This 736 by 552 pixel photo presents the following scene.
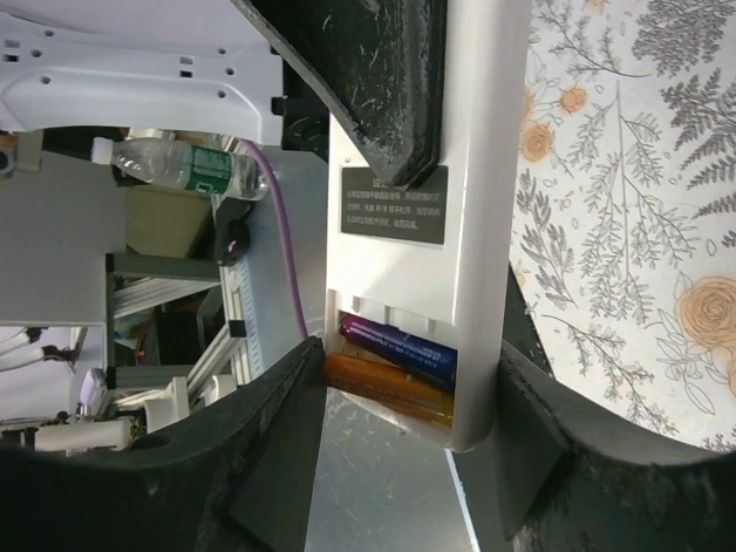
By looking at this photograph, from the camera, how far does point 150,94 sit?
1.191ft

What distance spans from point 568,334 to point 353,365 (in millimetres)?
251

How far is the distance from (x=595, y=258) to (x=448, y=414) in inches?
9.98

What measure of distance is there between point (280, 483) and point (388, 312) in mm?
48

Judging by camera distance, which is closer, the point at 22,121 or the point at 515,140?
the point at 515,140

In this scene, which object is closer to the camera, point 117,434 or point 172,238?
point 117,434

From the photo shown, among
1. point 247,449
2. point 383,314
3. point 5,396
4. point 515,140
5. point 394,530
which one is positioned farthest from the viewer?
point 5,396

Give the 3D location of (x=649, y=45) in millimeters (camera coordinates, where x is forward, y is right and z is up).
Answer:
(304, 177, 145)

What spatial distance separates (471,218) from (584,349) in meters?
0.26

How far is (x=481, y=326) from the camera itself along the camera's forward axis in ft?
0.36

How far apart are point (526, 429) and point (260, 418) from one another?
4.7 centimetres

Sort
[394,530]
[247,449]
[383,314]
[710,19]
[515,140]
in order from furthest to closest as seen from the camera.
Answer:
[394,530] > [710,19] > [383,314] > [515,140] > [247,449]

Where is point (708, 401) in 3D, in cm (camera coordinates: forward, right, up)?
(26.2, 18.7, -6.9)

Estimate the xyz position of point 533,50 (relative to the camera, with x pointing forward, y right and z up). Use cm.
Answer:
(38.1, 12.8, 17.3)

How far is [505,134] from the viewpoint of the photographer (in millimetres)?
102

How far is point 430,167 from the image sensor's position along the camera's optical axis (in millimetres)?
106

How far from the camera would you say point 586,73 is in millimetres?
340

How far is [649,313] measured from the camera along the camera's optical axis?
0.959 feet

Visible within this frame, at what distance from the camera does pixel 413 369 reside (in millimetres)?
120

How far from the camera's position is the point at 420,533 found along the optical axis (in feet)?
1.46

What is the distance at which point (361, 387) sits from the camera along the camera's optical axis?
12.9 centimetres

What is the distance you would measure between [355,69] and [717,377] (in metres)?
0.26

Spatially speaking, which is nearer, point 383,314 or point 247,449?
point 247,449
